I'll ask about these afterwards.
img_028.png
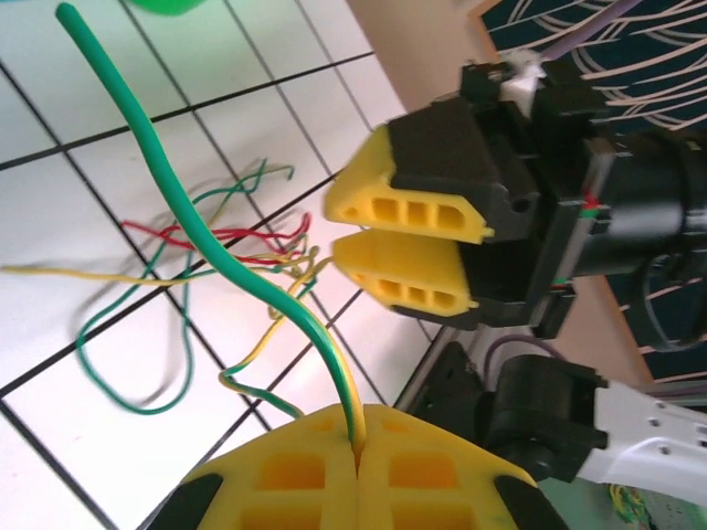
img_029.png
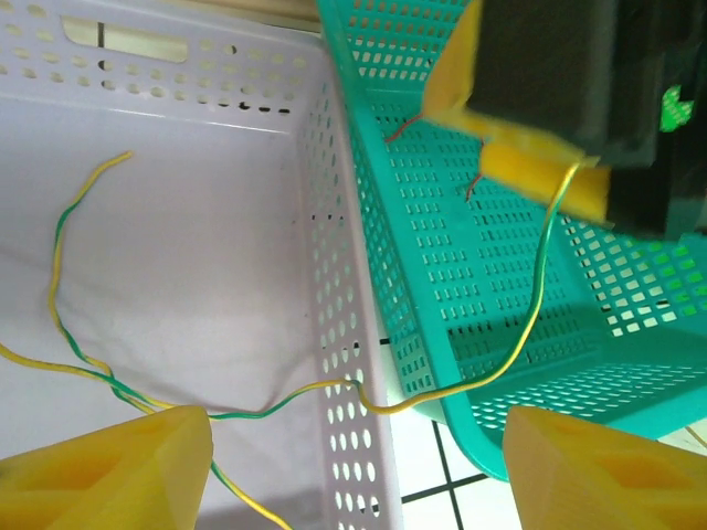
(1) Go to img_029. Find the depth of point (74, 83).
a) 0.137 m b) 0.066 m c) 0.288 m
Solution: c
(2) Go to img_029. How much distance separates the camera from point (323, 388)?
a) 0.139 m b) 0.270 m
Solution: b
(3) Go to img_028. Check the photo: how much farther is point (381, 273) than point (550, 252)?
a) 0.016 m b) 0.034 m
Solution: b
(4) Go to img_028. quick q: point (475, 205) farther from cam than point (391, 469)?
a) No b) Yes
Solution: b
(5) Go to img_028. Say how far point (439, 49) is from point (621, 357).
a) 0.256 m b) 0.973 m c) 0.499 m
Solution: c
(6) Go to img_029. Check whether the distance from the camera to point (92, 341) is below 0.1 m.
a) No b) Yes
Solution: a
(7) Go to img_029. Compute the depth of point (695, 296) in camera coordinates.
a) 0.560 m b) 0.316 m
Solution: b
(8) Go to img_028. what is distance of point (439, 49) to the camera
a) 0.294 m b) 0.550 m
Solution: b
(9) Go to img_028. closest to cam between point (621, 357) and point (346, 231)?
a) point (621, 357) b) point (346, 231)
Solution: b
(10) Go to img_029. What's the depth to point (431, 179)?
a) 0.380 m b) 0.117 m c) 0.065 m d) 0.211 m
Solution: a
